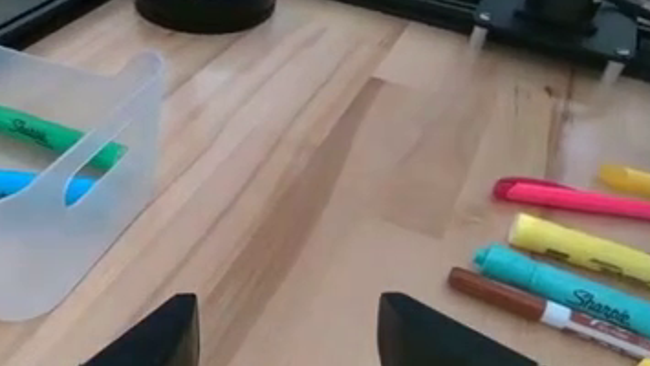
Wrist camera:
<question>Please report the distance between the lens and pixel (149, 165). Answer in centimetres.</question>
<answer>Approximately 32.0 cm</answer>
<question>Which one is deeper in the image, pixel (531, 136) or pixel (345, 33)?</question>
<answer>Pixel (345, 33)</answer>
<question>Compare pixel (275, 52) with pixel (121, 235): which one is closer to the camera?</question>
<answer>Pixel (121, 235)</answer>
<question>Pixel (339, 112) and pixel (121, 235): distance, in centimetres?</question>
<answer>Approximately 18.8 cm</answer>
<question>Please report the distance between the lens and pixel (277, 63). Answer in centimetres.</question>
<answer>Approximately 47.6 cm</answer>
